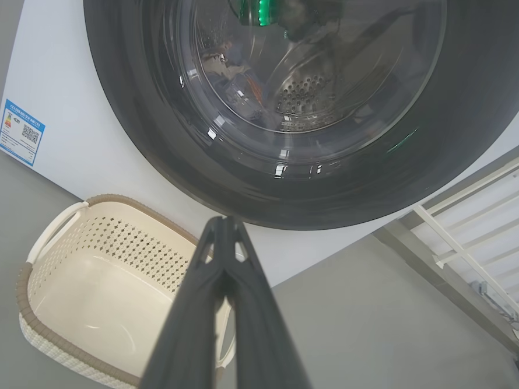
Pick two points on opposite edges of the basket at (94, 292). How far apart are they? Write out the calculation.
Physical size ~ 24.0 cm
Edges: (64, 364), (133, 200)
Size in pixels = sqrt((133 - 64)**2 + (364 - 200)**2) = 178 px
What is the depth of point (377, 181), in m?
0.373
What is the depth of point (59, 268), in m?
0.463
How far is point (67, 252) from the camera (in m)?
0.468
